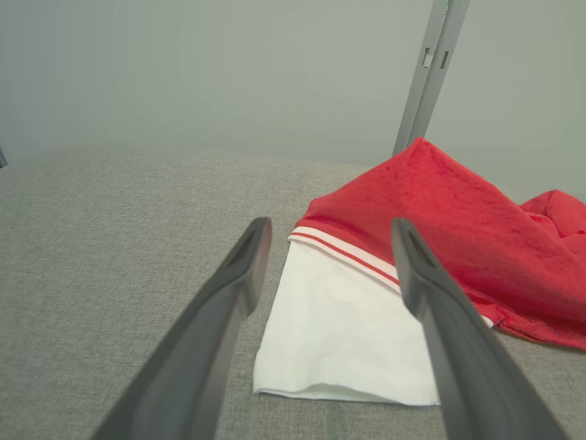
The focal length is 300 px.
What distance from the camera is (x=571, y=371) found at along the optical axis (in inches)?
6.78

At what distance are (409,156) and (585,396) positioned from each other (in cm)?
18.5

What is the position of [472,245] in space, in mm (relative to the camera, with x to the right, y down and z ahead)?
(119, 17, 188)

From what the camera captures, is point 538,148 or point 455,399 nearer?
point 455,399

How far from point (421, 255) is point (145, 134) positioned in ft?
2.277

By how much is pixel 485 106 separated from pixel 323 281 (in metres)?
0.579

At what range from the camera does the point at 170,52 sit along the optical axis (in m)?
0.555

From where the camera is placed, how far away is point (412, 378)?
164mm

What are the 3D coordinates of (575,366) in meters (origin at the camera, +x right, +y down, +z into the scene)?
(0.185, 0.097, 0.175)

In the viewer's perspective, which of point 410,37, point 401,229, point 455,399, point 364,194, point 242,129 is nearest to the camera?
point 455,399

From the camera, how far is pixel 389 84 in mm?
556

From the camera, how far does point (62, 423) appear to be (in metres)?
0.146

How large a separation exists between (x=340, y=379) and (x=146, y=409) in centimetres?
13.0

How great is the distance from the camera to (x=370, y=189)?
0.716ft

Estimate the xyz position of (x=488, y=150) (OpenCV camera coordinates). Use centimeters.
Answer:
(43.8, -15.5, 62.1)

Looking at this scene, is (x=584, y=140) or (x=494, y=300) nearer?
(x=494, y=300)

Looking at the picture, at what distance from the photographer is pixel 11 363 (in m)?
0.166

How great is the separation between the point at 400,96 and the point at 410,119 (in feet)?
0.173

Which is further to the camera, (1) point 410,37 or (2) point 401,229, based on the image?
(1) point 410,37

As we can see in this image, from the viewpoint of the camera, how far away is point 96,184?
300 mm

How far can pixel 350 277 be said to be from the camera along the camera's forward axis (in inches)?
8.74

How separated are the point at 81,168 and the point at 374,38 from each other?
0.489 meters

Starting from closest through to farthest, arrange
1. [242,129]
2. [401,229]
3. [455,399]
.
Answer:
[455,399]
[401,229]
[242,129]
